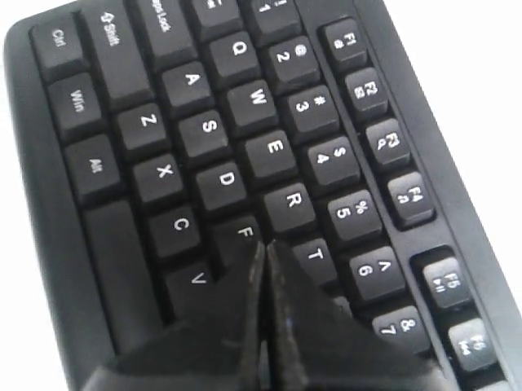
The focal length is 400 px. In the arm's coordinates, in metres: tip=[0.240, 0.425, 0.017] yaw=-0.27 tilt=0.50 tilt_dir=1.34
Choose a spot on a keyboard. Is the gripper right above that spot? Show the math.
Keyboard: pixel (194, 130)
Spot straight below the gripper: (265, 288)
Offset right in the image ≈ -0.025 m
Offset up in the image ≈ 0.052 m
Image right, in the arm's axes = (cos(yaw), sin(yaw)) = (cos(-0.27), sin(-0.27)) = (0.964, -0.267)
Image up, in the arm's axes = (-sin(yaw), cos(yaw)) = (0.267, 0.964)
Move = offset right * image right + offset up * image up = -0.025 * (0.964, -0.267) + 0.052 * (0.267, 0.964) = (-0.010, 0.057) m
Target = tip + move = (0.240, 0.425) + (-0.010, 0.057) = (0.230, 0.482) m
Length of the move = sqrt((-0.010)^2 + 0.057^2) = 0.058 m
Lined up (within 0.02 m)? 0.058 >= 0.02, so no
